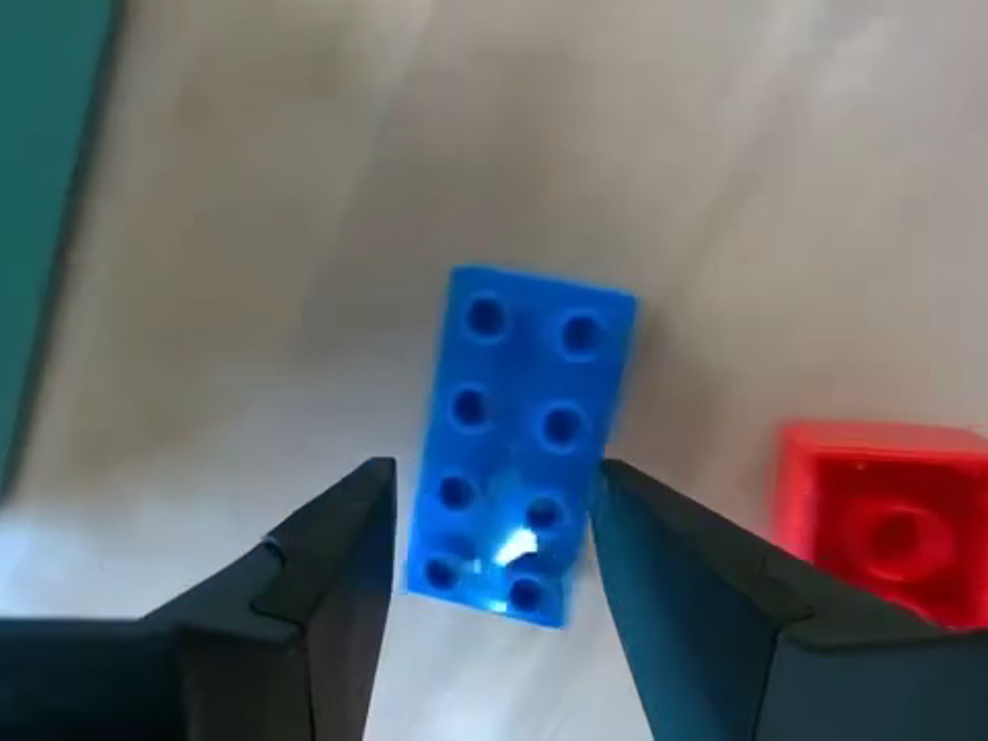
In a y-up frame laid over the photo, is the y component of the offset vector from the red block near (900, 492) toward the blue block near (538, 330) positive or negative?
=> positive
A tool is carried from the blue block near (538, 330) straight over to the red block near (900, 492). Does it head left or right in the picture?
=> right
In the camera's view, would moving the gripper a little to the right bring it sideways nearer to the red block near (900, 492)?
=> yes
